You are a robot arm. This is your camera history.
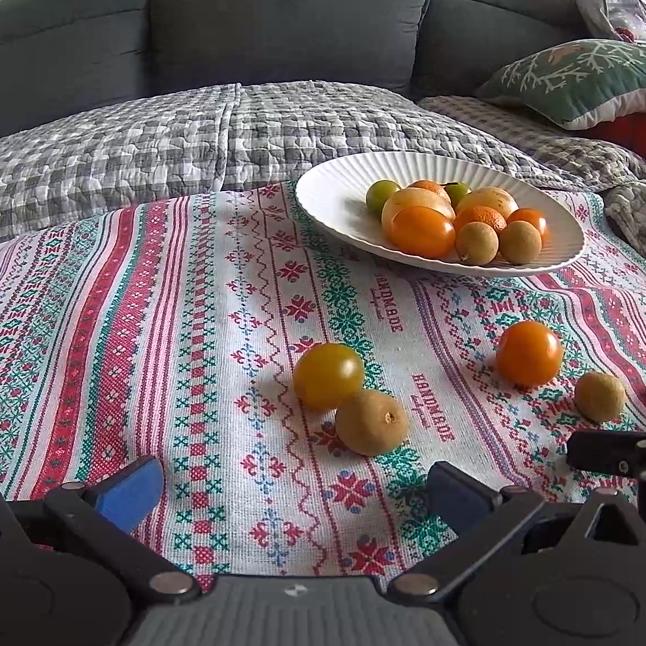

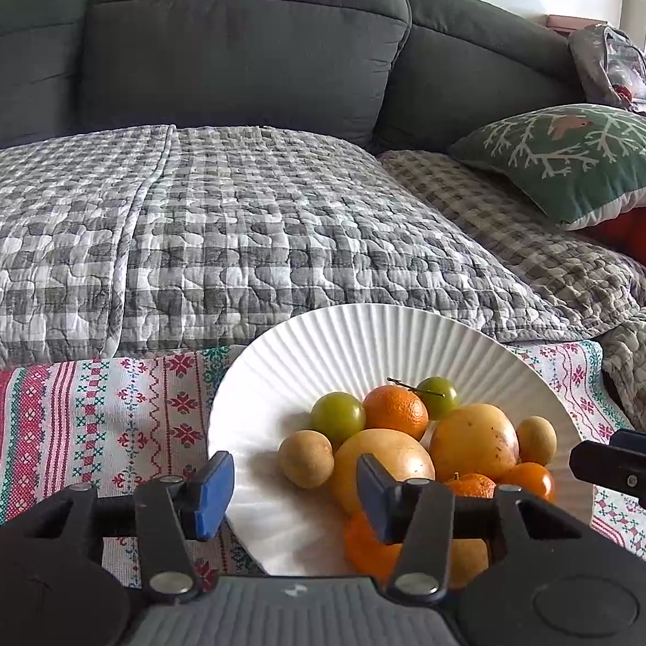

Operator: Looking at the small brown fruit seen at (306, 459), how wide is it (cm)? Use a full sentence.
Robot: To fit around the small brown fruit seen at (306, 459), the fingers should spread 2.8 centimeters.
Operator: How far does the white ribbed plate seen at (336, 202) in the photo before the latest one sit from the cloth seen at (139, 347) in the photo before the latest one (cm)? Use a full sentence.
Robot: In the real scene, the cloth seen at (139, 347) in the photo before the latest one and the white ribbed plate seen at (336, 202) in the photo before the latest one are separated by 17.8 centimeters, point to point.
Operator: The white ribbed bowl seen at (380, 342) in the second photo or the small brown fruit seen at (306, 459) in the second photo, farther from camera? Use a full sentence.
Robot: Seen from the camera, of the white ribbed bowl seen at (380, 342) in the second photo and the small brown fruit seen at (306, 459) in the second photo the further one is the white ribbed bowl.
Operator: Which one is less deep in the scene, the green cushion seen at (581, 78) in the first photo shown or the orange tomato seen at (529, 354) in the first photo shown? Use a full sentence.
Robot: Of the orange tomato seen at (529, 354) in the first photo shown and the green cushion seen at (581, 78) in the first photo shown, the one nearer the lens is the orange tomato.
